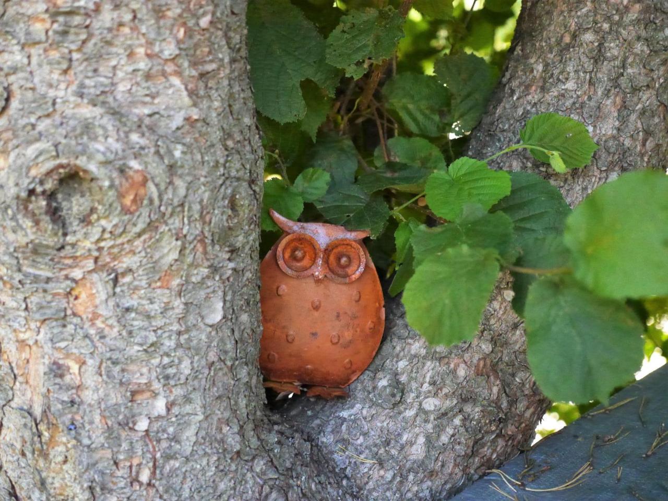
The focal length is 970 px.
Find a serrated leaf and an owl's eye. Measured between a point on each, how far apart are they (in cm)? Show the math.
Serrated leaf: pixel (579, 341), depth ≈ 68.6 cm
Owl's eye: pixel (345, 260), depth ≈ 86.5 cm
Gap across the image ≈ 17.2 cm
Depth gap = 86.5 - 68.6 = 17.9 cm
Straight-line distance = √(gap across the image² + depth gap²) = √(17.2² + 17.9²) = 24.8 cm
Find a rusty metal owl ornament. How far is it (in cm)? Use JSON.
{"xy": [319, 309], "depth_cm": 87.0}
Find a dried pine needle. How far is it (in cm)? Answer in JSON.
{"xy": [357, 456], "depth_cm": 87.1}
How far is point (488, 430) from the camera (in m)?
0.893
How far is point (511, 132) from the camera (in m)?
0.904
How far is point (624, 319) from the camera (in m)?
0.686
